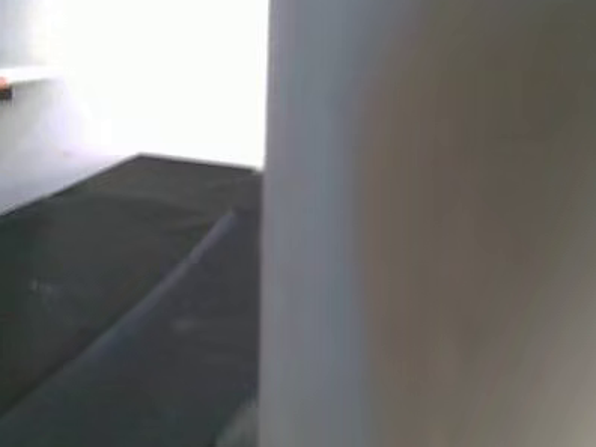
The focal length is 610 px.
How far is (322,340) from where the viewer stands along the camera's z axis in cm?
8.8

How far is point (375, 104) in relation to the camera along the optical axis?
0.221ft

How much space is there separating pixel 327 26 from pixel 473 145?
2.2 centimetres

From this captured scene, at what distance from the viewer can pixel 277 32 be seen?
0.079 metres

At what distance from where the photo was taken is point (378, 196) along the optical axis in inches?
2.78

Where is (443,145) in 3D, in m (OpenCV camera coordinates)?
(0.016, -0.009, 0.066)

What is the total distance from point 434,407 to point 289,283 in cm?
2.7

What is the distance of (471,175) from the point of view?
0.223 ft

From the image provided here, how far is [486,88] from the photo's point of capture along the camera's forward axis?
0.065 metres

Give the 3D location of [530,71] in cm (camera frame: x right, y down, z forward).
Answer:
(2.5, -1.6, 6.3)

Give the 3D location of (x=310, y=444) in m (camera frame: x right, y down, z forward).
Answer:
(0.002, 0.035, 0.095)

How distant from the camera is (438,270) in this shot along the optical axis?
0.246 ft

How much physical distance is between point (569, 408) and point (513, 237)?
23 mm

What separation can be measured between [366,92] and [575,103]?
0.023 meters

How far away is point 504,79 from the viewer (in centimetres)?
6.4

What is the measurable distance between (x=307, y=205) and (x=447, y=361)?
2.8 cm

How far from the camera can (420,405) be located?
8.4cm
